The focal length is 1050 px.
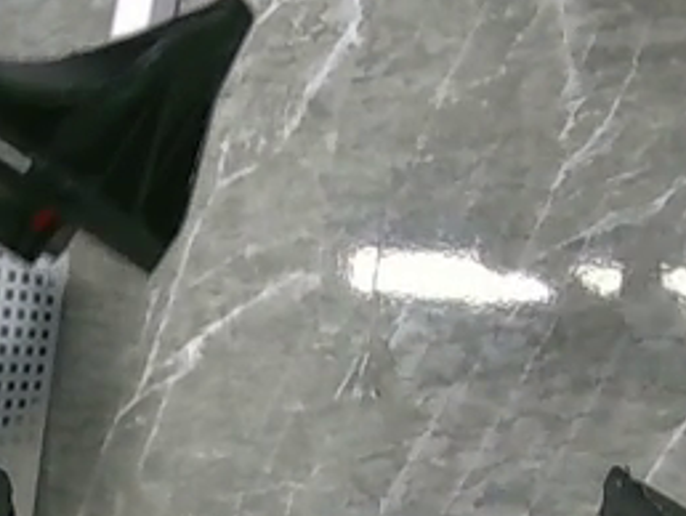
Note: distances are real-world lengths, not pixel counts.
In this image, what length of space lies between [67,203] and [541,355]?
0.276 meters

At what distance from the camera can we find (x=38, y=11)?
0.700 m

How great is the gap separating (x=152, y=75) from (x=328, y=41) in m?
0.296

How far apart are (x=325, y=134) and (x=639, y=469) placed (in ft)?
0.786

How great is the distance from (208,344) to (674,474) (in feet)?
0.873

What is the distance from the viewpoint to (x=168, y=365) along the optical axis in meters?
0.602

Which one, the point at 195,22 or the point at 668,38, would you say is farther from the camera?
the point at 668,38

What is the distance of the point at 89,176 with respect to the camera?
0.281 meters

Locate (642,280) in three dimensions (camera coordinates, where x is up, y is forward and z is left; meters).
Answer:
(-0.011, 0.467, -0.133)

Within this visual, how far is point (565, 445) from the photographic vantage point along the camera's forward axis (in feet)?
1.554

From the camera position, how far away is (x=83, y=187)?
0.274 meters

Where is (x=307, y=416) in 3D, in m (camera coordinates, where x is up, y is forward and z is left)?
(-0.084, 0.549, 0.019)

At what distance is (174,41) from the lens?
0.294m

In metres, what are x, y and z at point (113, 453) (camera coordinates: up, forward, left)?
(-0.117, 0.616, 0.138)

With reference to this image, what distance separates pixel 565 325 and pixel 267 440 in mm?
176

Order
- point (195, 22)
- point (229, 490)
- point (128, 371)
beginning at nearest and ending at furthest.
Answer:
point (195, 22)
point (229, 490)
point (128, 371)

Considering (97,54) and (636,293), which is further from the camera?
(636,293)

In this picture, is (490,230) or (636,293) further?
(490,230)

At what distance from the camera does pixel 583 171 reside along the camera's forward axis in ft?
1.604

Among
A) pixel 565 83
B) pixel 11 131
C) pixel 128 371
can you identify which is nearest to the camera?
pixel 11 131

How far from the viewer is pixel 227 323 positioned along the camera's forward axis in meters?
0.585

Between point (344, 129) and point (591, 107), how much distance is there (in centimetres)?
13.4

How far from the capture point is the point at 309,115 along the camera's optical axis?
575 millimetres
